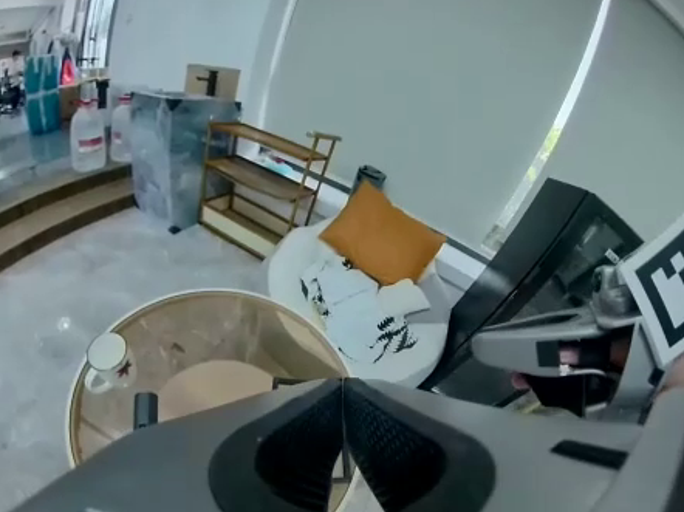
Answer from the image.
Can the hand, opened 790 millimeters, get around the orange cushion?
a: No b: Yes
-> b
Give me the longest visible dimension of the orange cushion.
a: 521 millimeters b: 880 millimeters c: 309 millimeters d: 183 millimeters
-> a
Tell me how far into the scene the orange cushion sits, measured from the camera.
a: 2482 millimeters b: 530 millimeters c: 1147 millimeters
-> c
